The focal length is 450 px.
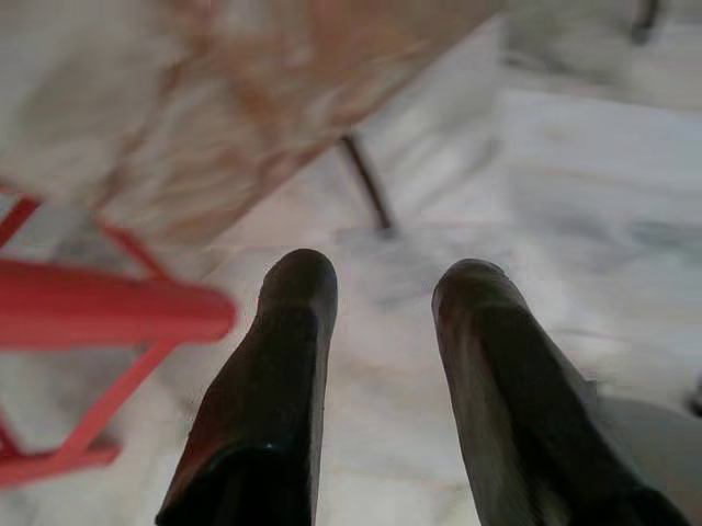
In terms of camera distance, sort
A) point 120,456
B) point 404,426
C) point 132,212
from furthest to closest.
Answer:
point 120,456
point 404,426
point 132,212

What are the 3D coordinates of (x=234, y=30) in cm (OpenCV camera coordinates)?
(-7.7, -14.8, 27.6)

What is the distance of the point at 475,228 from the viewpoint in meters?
0.648

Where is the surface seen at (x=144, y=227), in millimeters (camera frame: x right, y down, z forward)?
(-180, -32, 373)

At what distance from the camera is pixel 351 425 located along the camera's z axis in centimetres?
63.7

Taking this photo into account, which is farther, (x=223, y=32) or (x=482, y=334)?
(x=223, y=32)

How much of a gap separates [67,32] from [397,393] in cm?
55.0

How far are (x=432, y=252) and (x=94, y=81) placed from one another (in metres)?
0.485

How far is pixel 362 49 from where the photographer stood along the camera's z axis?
36.2 cm

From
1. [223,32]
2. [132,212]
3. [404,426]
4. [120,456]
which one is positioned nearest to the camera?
[223,32]

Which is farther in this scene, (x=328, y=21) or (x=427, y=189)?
(x=427, y=189)

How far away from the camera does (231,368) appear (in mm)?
64

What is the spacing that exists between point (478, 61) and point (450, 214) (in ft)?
1.032

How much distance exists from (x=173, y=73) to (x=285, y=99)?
99mm

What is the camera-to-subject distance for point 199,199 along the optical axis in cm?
38.9

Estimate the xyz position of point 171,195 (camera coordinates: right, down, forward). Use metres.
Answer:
(-0.152, -0.057, 0.363)

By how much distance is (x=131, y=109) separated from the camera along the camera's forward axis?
27.5 cm

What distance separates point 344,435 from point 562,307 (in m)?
0.355

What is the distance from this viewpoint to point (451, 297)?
3.62 inches

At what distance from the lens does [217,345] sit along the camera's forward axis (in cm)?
69.5

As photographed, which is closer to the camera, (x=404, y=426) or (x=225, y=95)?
(x=225, y=95)

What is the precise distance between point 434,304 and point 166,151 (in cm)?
28.2

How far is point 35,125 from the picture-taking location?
24.7 centimetres
